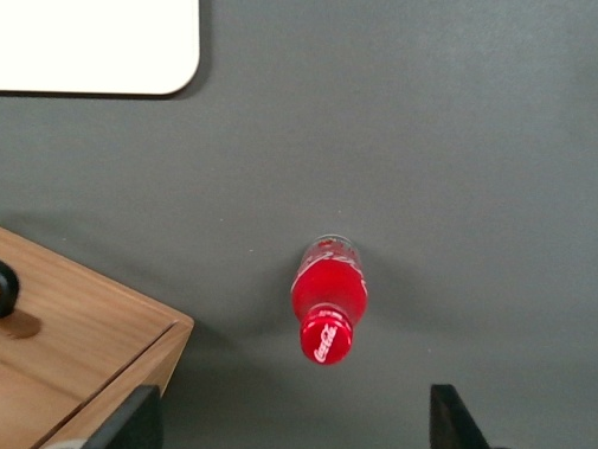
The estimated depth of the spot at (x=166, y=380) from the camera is 16.1 inches.
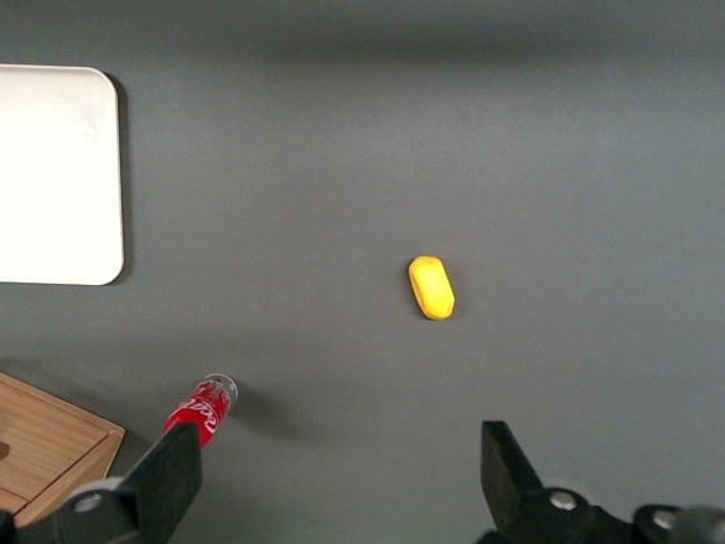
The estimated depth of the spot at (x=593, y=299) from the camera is 24.6 inches.
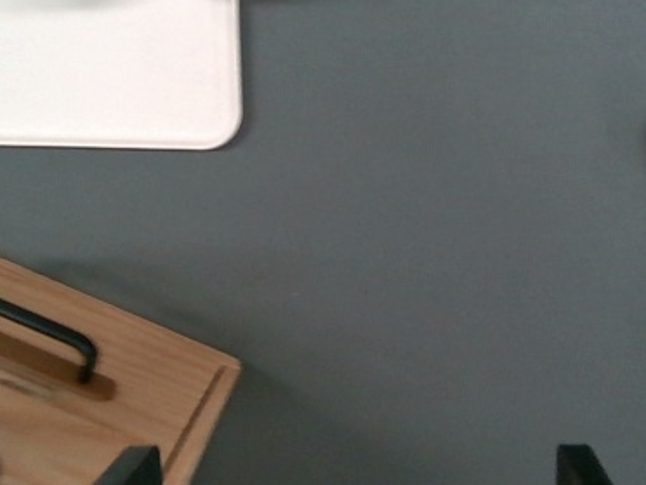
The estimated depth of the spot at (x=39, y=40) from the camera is 22.8 inches.
